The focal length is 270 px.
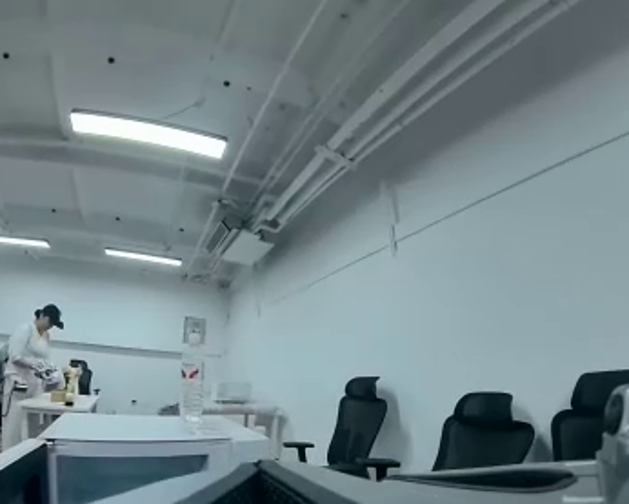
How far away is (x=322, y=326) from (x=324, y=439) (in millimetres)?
1095

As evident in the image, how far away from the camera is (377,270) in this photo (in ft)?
7.734

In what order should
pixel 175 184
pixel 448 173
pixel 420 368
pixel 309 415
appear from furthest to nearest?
pixel 175 184 > pixel 309 415 > pixel 448 173 > pixel 420 368

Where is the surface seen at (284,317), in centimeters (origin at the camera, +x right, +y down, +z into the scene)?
(-35.9, 80.6, 336.1)

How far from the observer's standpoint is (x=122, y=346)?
3.883 m

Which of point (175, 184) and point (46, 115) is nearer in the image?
point (46, 115)

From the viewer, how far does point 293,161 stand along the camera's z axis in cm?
314.1

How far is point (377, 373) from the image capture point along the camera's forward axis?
1.990 meters

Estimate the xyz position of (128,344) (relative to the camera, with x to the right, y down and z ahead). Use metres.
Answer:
(-3.318, 1.535, 3.965)

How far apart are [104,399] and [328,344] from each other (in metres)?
4.057

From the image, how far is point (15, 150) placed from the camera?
6.838 ft

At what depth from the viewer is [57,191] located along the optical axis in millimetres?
2905

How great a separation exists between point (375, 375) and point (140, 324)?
14.197ft

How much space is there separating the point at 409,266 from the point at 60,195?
4.426 meters

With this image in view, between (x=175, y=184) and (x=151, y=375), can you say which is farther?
(x=151, y=375)

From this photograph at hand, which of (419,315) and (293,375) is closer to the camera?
(419,315)

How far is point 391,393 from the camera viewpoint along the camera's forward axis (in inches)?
71.28

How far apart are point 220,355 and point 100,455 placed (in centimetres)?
522.5

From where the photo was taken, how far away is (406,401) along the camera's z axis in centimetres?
170.0

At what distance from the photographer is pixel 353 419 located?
173.5cm

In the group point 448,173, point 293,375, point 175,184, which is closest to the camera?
point 448,173

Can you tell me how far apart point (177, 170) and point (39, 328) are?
7.746ft

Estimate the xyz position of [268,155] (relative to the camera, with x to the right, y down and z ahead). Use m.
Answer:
(-0.499, -1.130, 3.233)
